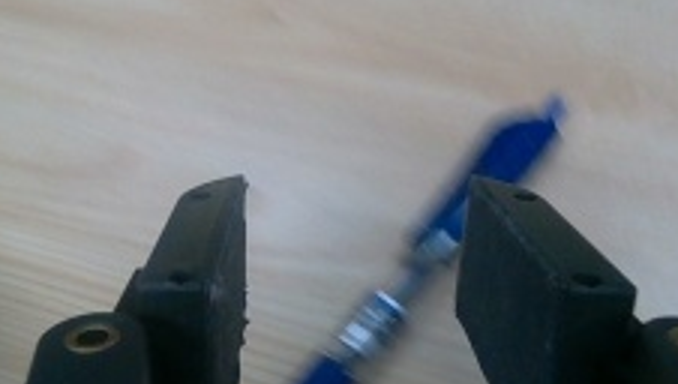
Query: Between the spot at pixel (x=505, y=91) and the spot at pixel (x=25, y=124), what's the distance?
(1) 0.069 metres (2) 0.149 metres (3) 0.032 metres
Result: 2
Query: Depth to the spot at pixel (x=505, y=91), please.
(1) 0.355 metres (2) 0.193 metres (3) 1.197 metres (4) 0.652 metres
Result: 2
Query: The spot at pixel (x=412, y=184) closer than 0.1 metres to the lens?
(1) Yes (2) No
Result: 2
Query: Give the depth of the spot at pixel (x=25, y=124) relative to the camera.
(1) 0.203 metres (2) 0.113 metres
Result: 1
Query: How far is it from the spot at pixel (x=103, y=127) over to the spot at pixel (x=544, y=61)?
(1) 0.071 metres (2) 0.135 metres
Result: 2
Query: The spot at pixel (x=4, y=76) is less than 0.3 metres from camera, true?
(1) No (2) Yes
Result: 2
